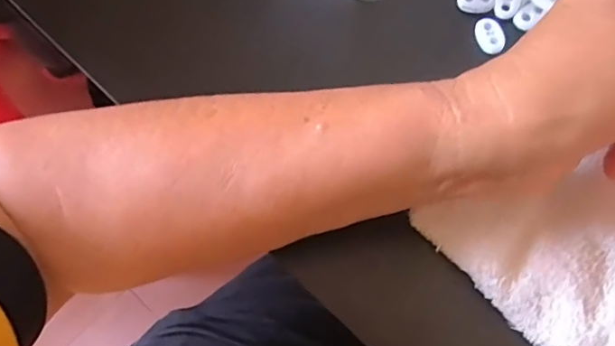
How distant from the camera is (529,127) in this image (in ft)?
0.590

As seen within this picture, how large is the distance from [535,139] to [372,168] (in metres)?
0.061

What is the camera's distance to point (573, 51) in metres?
0.175

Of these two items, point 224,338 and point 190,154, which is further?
point 224,338

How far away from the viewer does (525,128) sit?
18.0 centimetres

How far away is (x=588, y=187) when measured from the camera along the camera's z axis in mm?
247

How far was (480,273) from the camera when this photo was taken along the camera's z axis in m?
0.241

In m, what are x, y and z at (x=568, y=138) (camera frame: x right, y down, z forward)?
(0.095, -0.013, 0.179)

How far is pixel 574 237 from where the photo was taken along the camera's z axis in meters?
0.242

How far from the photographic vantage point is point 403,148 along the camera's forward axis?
0.197m

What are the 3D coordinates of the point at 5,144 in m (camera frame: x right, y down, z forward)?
(-0.129, -0.012, 0.227)

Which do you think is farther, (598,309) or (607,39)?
(598,309)

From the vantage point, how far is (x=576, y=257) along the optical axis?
235 mm

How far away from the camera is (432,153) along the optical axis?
195 mm

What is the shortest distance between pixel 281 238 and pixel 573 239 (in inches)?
5.57

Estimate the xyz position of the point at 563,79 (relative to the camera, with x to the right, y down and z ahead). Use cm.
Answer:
(9.1, -3.3, 17.4)

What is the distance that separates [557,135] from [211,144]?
134mm

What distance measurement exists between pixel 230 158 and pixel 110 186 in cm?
5.1

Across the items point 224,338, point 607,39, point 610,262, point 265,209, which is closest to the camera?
point 607,39

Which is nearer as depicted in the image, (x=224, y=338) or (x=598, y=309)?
(x=598, y=309)

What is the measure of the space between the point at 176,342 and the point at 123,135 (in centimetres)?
25.9

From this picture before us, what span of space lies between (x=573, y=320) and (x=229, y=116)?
0.180 metres

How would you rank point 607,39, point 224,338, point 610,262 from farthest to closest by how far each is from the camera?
point 224,338, point 610,262, point 607,39
